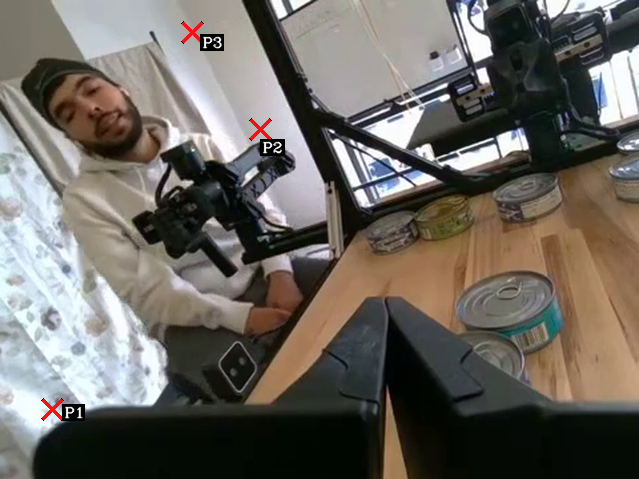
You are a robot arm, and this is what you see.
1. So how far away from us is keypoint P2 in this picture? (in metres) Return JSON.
{"result_m": 3.11}
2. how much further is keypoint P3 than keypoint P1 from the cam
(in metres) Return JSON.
{"result_m": 1.43}
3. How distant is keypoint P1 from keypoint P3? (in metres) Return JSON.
{"result_m": 2.41}
